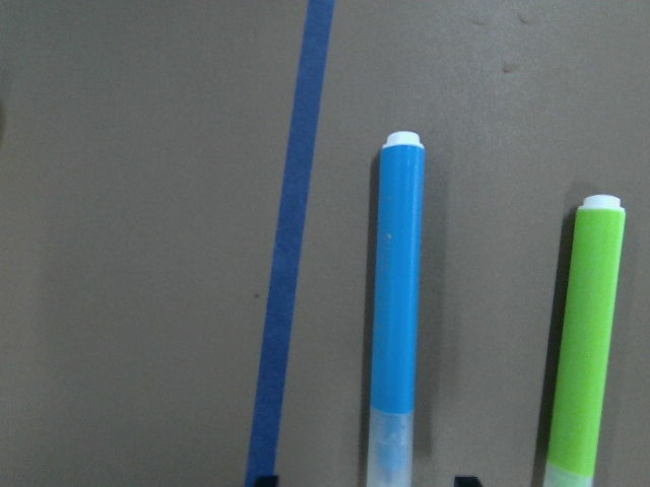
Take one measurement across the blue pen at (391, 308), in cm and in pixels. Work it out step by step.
Physical size ≈ 1.4 cm
Opposite edges: (375, 308), (416, 310)
Size in pixels = √((416 − 375)² + (310 − 308)²) = 41 px
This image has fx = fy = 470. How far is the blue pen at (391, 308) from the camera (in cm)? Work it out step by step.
Depth = focal length × physical size / size in pixels = 470 × 1.4 / 41 = 16.0 cm
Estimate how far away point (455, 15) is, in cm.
18.1
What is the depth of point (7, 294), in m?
0.17
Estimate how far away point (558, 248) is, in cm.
17.7
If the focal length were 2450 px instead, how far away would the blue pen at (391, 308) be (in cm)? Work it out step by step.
Depth = focal length × physical size / size in pixels = 2450 × 1.4 / 41 = 83.7 cm
